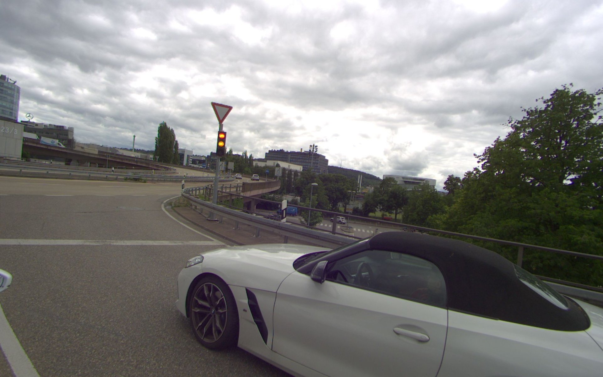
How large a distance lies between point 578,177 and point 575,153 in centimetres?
122

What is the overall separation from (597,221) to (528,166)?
3.30m

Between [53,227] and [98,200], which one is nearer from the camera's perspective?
[53,227]

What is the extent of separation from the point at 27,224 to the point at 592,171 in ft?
63.6

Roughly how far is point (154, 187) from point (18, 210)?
73.9 ft

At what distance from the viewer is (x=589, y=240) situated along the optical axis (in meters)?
10.8

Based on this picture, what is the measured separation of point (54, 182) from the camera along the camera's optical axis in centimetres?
2233

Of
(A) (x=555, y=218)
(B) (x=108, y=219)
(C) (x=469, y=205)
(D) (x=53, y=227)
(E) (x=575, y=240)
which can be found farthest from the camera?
(C) (x=469, y=205)

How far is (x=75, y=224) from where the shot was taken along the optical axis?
26.3 feet

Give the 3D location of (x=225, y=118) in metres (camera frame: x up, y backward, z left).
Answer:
(2.89, -11.86, 2.94)

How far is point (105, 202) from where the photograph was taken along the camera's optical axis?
1422cm

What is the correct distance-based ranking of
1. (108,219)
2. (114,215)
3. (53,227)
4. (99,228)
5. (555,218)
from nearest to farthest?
(53,227) < (99,228) < (108,219) < (114,215) < (555,218)

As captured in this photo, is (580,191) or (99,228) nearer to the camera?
(99,228)

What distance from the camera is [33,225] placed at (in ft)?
23.7

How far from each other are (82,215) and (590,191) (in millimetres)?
19639

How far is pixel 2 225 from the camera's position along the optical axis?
680 cm

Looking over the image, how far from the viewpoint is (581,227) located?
11922mm

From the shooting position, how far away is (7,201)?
10.5 meters

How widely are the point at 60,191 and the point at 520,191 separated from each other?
914 inches

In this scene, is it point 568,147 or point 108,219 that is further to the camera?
point 568,147

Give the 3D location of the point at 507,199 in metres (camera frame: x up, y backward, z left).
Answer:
(-0.12, -14.10, -9.30)

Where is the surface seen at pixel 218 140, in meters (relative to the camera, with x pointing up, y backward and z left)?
(2.01, -11.46, 3.11)

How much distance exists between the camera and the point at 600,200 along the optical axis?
1475cm
